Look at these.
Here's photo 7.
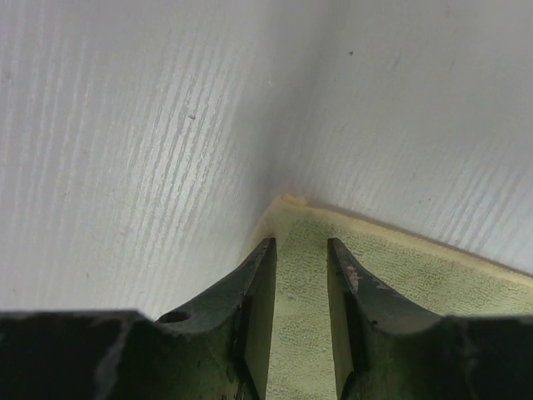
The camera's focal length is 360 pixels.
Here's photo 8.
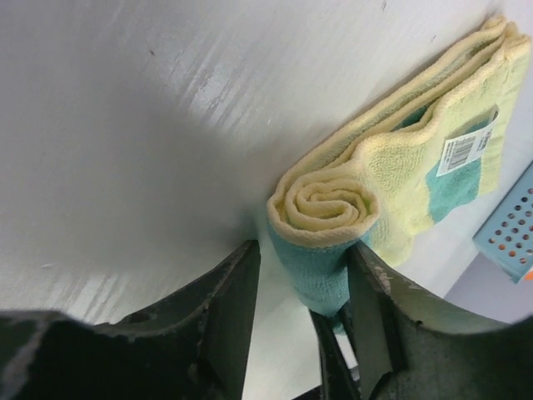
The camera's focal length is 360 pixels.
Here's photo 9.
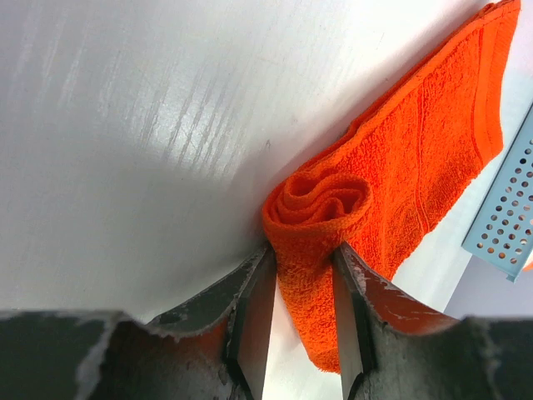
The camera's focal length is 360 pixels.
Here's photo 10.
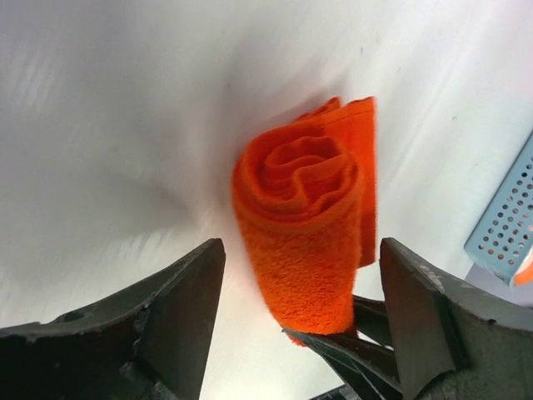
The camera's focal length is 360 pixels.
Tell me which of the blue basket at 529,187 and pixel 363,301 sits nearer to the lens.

That's pixel 363,301.

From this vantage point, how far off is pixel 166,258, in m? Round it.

0.16 meters.

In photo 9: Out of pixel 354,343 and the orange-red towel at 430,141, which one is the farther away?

The orange-red towel at 430,141 lies farther out.

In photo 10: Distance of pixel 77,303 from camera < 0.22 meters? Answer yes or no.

Yes

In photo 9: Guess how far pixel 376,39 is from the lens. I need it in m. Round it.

0.15 meters or so.

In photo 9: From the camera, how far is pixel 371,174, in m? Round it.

It's 0.16 meters away.

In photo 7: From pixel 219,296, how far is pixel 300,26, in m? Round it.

I get 0.09 meters.

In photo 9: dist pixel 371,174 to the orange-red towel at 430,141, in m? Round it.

Roughly 0.06 meters.

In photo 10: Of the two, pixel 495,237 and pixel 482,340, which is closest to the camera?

Going with pixel 482,340.

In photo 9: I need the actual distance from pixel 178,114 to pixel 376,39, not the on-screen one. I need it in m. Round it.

They're about 0.10 meters apart.

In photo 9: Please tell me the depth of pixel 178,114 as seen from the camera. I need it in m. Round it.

About 0.10 meters.

